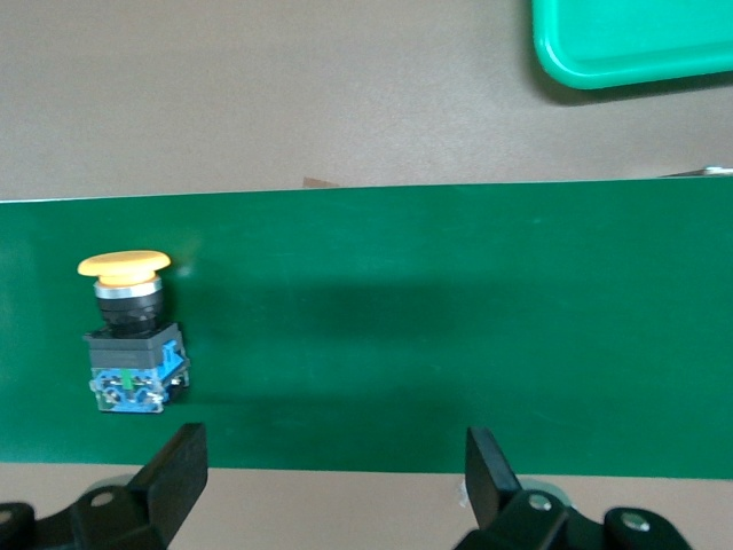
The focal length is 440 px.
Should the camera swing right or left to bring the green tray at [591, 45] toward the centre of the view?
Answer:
Right
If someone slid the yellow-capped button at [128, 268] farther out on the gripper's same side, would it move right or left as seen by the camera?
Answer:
Left
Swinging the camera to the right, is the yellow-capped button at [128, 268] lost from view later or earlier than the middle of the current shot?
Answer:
Earlier
